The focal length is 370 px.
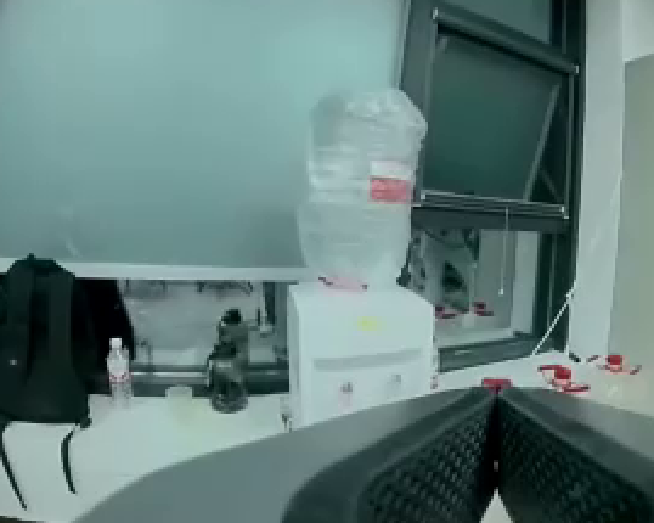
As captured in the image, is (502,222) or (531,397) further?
(502,222)

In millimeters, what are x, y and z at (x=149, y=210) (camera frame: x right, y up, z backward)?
(-609, 155, -1313)

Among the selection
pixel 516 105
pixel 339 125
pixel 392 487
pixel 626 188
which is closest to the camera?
pixel 392 487

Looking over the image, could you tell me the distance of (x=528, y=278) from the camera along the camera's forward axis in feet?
5.807

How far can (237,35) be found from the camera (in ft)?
4.083

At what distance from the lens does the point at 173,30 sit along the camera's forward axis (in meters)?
1.213

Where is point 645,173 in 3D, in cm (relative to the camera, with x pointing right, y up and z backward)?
(125.0, 33.2, -106.2)

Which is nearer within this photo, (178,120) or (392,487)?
(392,487)

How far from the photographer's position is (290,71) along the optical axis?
4.248ft

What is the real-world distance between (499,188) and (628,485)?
5.581 feet

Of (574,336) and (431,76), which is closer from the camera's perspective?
(431,76)

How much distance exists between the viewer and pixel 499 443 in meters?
0.096

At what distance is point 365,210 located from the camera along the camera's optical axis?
2.599ft

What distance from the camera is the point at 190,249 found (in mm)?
1357

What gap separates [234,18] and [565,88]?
5.052 feet

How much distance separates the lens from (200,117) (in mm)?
1284

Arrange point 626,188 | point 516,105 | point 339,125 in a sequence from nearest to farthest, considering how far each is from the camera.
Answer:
point 339,125, point 626,188, point 516,105

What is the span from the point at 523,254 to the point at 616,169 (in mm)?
691

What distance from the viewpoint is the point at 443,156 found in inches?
56.22

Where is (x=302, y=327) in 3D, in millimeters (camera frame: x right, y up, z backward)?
(-50, -130, -779)

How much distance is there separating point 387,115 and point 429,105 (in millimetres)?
742

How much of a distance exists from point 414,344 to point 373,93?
569 millimetres

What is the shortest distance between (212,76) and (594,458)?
1455mm
